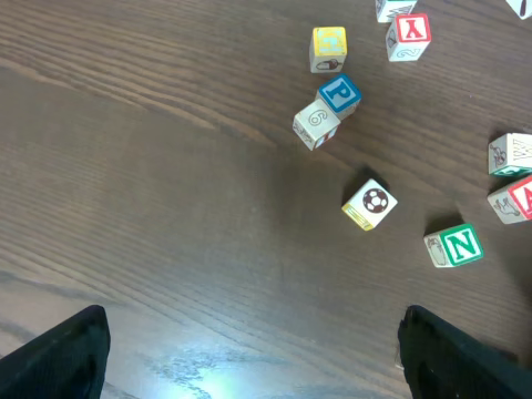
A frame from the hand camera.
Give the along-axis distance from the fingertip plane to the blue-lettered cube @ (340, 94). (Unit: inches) Approx. 10.4in
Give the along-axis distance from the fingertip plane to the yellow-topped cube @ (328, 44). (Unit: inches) Approx. 11.6in
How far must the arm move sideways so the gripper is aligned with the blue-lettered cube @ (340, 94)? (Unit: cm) 8.2cm to the right
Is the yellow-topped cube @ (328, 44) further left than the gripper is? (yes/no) No
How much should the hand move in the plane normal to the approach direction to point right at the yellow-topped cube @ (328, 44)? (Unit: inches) 2.9in to the right and 2.2in up
